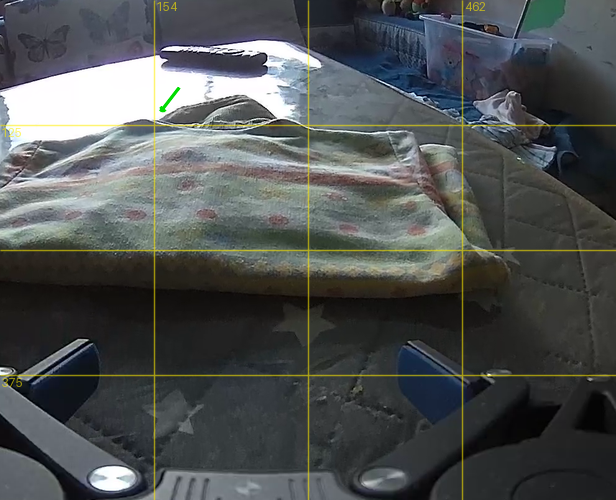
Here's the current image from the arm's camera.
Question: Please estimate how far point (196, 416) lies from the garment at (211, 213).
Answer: 0.103 meters

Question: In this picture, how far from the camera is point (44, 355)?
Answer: 0.173 meters

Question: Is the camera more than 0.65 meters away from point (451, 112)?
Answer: yes

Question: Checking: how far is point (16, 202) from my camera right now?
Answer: 0.237 meters

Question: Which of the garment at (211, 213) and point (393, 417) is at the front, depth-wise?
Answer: point (393, 417)

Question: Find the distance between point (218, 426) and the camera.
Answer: 0.155 meters

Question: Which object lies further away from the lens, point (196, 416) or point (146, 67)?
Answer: point (146, 67)

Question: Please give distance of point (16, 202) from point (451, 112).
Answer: 1.265 meters

